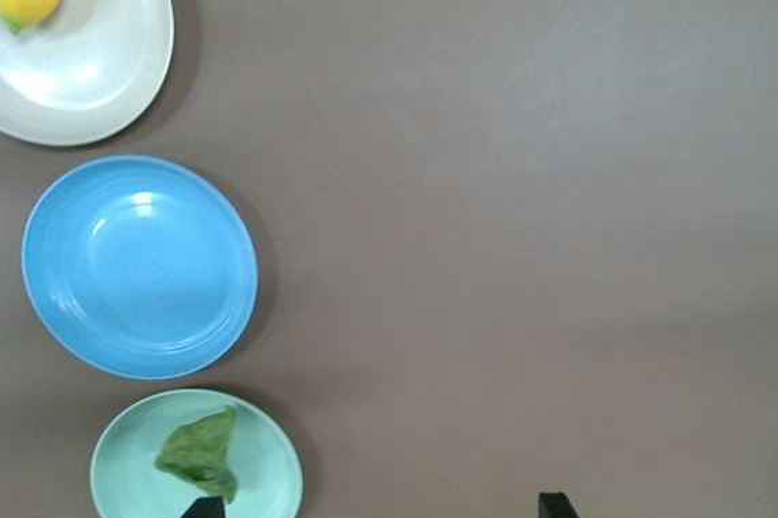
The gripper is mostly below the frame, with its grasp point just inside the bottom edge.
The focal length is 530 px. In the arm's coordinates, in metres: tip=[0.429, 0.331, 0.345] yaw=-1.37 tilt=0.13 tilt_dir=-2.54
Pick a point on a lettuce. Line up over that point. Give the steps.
Lettuce: pixel (199, 452)
Where the gripper would land: (384, 286)
Gap right in the picture: about -0.169 m
Gap up in the picture: about -0.135 m
Picture right, in the arm's axes = (cos(yaw), sin(yaw)) = (cos(-1.37), sin(-1.37)) = (0.199, -0.980)
Picture up, in the arm's axes = (-sin(yaw), cos(yaw)) = (0.980, 0.199)
Move = gap right * picture right + gap up * picture up = -0.169 * (0.199, -0.980) + (-0.135) * (0.980, 0.199) = (-0.166, 0.139) m
Goal = tip + move = (0.429, 0.331) + (-0.166, 0.139) = (0.263, 0.470) m
Distance to move = sqrt((-0.166)^2 + 0.139^2) = 0.217 m
Lined up already (within 0.02 m)? 0.217 >= 0.02, so no
